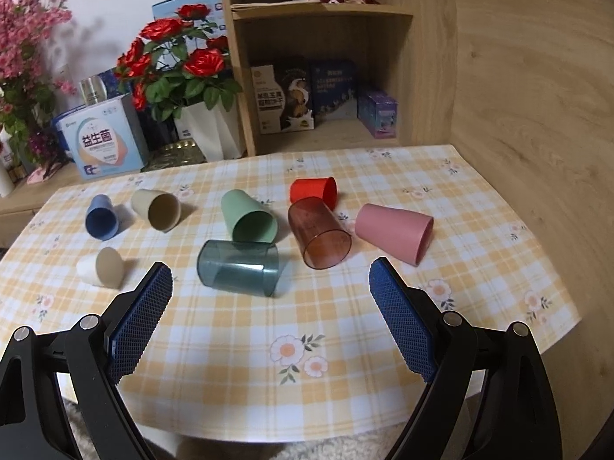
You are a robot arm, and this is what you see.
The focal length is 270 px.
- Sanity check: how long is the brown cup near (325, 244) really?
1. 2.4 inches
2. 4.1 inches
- 2
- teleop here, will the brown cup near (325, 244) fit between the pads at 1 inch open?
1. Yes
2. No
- 2
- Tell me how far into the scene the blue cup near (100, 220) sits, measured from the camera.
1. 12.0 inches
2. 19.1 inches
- 2
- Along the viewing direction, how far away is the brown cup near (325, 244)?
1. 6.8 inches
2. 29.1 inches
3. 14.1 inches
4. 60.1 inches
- 3
